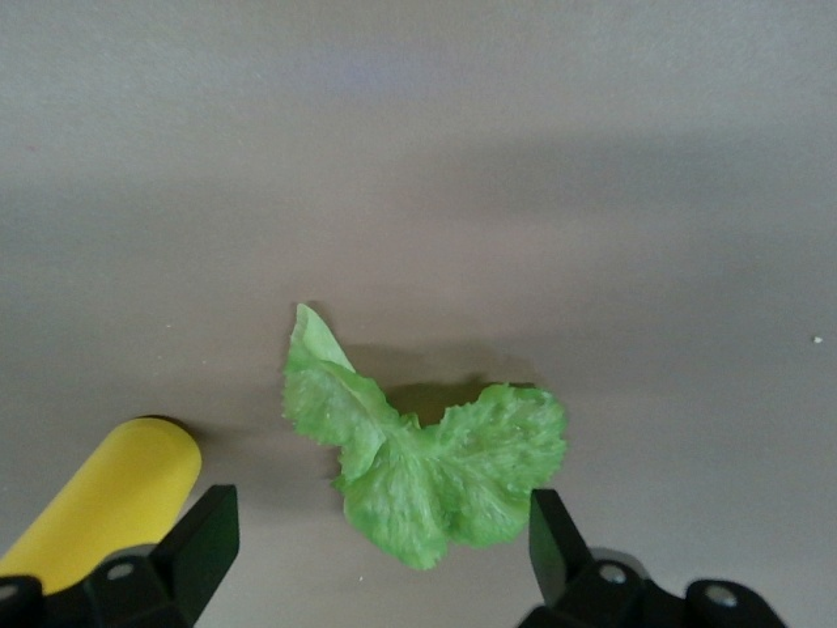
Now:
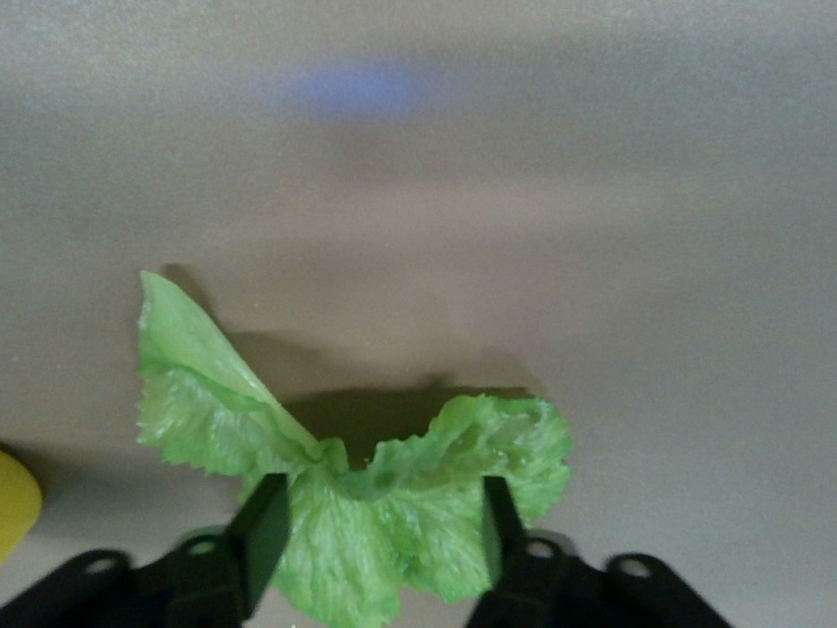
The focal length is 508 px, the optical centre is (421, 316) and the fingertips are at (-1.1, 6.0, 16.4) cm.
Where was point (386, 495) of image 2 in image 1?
[439, 461]
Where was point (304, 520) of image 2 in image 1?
[383, 477]
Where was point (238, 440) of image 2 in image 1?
[344, 418]
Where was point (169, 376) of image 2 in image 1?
[301, 373]
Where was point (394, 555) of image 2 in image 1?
[441, 513]
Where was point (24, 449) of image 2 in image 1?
[194, 426]
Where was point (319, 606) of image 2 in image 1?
[393, 540]
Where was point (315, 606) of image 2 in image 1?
[390, 540]
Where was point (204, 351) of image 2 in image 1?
[330, 356]
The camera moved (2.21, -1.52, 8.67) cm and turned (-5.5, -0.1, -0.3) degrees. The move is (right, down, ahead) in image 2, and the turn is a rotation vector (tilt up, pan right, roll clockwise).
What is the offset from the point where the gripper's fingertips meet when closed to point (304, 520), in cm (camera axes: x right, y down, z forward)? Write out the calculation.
In image 1: (383, 477)
Lens distortion: small
Without the rotation = (383, 477) rotated by (5.5, 0.1, 0.3) degrees = (384, 425)
Parallax in y = 425 - 520 = -95 px
Pixels from centre = 425 - 316 = 109 px
Depth = (focal length * move down - pixels from centre * move ahead) / parallax = (508 * (-1.52) - 109 * 8.67) / (-95) = (-772.16 - 945.03) / (-95) = -1717.19 / (-95) = 18.1 cm
Right of the camera = (x - centre x) * depth / focal length = (304 - 421) * 18.1 / 508 = -4.2 cm
Down from the camera = (y - centre y) * depth / focal length = (520 - 316) * 18.1 / 508 = 7.3 cm
Offset = (right, down, depth) - fingertips = (-4.2, 7.3, 18.1) - (-1.1, 6.0, 16.4) = (-3.1, 1.3, 1.7) cm
If I closed now, would that point be between the fingertips? no
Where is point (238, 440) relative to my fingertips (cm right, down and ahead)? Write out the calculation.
In image 1: (344, 418)
Lens distortion: small
Without the rotation = (344, 418) rotated by (5.5, 0.1, 0.3) degrees = (346, 368)
Parallax in x = 346 - 238 = 108 px
Pixels from centre = 346 - 421 = -75 px
Depth = (focal length * move right - pixels from centre * move ahead) / parallax = (508 * 2.21 - (-75) * 8.67) / 108 = (1122.68 - (-650.25)) / 108 = 1772.93 / 108 = 16.4 cm
Right of the camera = (x - centre x) * depth / focal length = (238 - 421) * 16.4 / 508 = -5.9 cm
Down from the camera = (y - centre y) * depth / focal length = (440 - 316) * 16.4 / 508 = 4.0 cm
Offset = (right, down, depth) - fingertips = (-5.9, 4.0, 16.4) - (-1.1, 6.0, 16.4) = (-4.8, -2.0, 0.0) cm
If I closed now, would that point be between the fingertips? no
